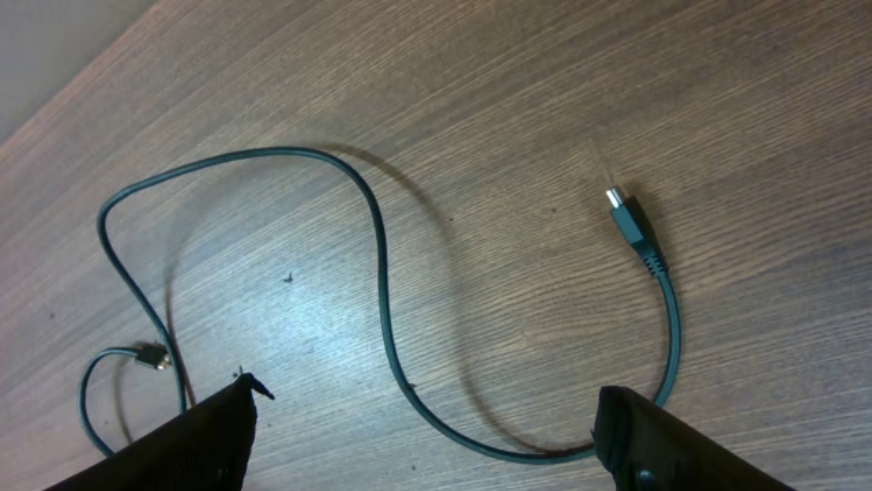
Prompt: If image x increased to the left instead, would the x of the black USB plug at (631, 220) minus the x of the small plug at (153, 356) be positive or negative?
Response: Negative.

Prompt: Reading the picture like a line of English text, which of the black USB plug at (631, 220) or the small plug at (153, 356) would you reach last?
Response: The black USB plug.

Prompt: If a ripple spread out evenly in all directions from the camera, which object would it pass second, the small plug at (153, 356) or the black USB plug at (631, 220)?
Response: The small plug.

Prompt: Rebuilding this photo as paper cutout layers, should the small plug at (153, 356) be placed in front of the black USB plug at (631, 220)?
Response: No.

